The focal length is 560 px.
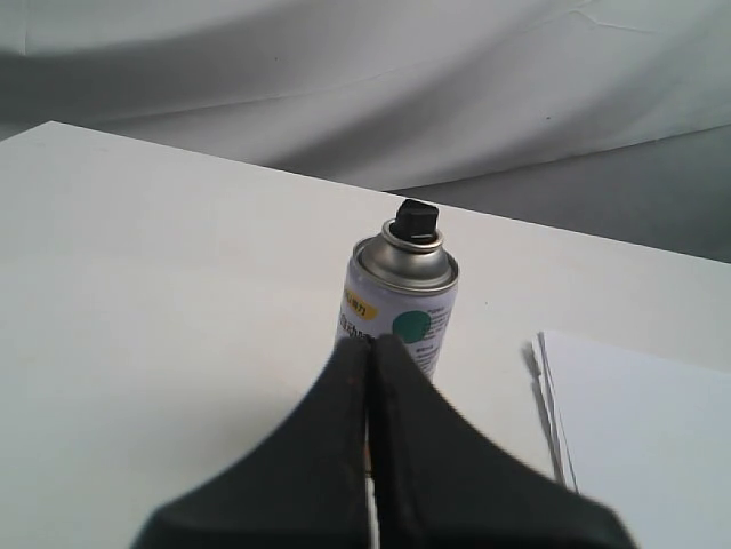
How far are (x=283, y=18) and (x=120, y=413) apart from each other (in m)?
0.721

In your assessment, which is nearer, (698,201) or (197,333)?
(197,333)

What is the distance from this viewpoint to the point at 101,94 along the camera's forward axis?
3.223 ft

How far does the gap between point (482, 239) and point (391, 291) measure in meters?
0.376

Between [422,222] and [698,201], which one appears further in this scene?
[698,201]

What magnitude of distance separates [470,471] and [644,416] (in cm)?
40.3

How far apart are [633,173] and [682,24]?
0.760 feet

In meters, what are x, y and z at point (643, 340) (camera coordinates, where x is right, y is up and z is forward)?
(0.248, -0.080, 0.502)

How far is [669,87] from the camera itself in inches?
34.78

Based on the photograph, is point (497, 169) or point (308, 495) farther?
point (497, 169)

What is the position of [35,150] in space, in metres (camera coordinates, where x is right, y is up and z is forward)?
(-0.381, 0.115, 0.661)

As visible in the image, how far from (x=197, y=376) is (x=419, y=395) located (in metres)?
0.317

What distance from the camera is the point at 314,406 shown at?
92mm

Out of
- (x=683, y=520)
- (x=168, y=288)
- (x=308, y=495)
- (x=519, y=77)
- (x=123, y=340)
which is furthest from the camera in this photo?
(x=519, y=77)

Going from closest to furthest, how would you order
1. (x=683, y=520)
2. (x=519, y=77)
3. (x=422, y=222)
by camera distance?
(x=422, y=222)
(x=683, y=520)
(x=519, y=77)

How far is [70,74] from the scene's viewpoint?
97.2cm

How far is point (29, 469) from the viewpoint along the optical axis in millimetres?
303

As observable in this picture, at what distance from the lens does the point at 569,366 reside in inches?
17.74

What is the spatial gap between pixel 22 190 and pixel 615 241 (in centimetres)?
65.5

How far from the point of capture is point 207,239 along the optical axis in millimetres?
541

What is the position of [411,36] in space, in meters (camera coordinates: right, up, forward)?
(0.076, 0.335, 0.887)

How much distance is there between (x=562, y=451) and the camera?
1.218 feet

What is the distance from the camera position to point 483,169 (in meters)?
0.970
